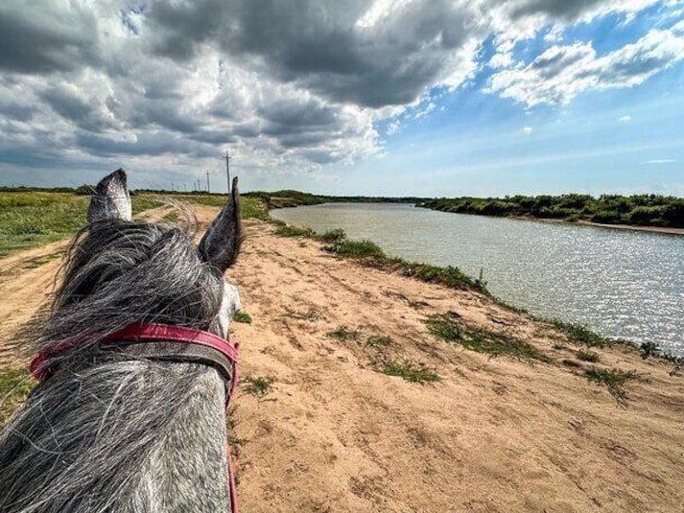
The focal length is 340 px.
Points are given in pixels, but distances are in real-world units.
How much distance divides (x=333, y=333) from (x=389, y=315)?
1.14 m

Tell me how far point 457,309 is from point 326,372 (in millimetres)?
2991

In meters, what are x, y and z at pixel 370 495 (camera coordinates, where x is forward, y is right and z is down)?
(2.41, 0.20, 1.67)

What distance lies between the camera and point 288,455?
271 centimetres

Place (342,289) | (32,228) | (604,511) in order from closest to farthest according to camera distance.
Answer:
(604,511)
(342,289)
(32,228)

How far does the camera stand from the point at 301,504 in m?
2.33

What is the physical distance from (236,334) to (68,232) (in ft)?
45.9

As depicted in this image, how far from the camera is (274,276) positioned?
8.06 metres

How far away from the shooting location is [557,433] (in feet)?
9.96

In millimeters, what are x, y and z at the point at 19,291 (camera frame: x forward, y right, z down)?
(6344, -5999, 661)

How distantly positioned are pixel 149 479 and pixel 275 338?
13.4ft

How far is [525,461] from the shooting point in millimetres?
2701

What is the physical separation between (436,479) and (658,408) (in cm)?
258

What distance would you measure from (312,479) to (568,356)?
3673 millimetres

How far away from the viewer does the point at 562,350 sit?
4554 millimetres

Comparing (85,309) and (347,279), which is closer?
(85,309)

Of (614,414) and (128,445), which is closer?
(128,445)

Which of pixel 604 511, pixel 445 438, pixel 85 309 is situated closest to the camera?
pixel 85 309

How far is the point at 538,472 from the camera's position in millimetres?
2614

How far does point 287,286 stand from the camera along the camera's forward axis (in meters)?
7.28

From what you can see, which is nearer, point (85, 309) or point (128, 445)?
point (128, 445)

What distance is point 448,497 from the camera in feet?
7.96

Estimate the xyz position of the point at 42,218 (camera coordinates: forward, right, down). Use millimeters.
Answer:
(19474, -17149, -2197)
